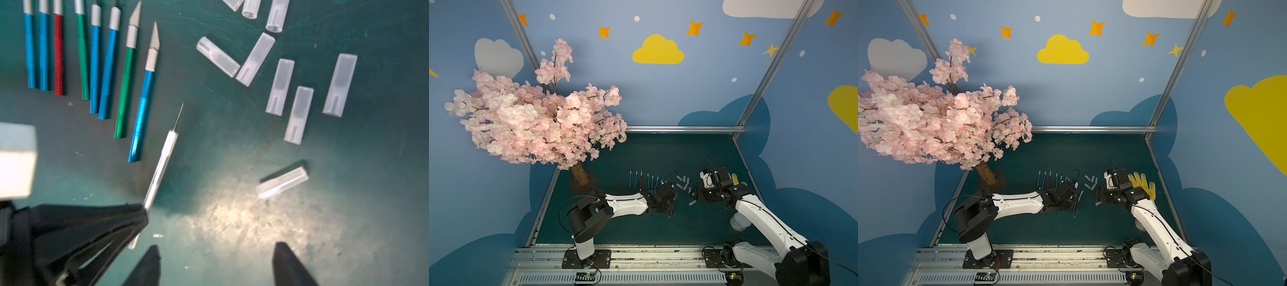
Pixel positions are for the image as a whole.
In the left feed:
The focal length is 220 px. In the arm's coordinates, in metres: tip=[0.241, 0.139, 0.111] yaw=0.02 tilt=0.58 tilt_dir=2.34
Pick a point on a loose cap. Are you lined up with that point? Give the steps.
Loose cap: at (282, 182)
Where the gripper would land: (263, 191)
Gap right in the picture ≈ 0.016 m
Gap up in the picture ≈ 0.010 m
Picture right, in the arm's axes = (cos(yaw), sin(yaw)) = (cos(0.02), sin(0.02)) = (1.000, 0.020)
Picture up, in the arm's axes = (-sin(yaw), cos(yaw)) = (-0.020, 1.000)
Move = gap right × picture right + gap up × picture up = 0.016 × (1.000, 0.020) + 0.010 × (-0.020, 1.000) = (0.016, 0.010) m
Target = tip + move = (0.241, 0.139) + (0.016, 0.010) = (0.257, 0.149) m
Distance to move = √(0.016² + 0.010²) = 0.019 m
Lined up (within 0.02 m)? 0.019 < 0.02, so yes
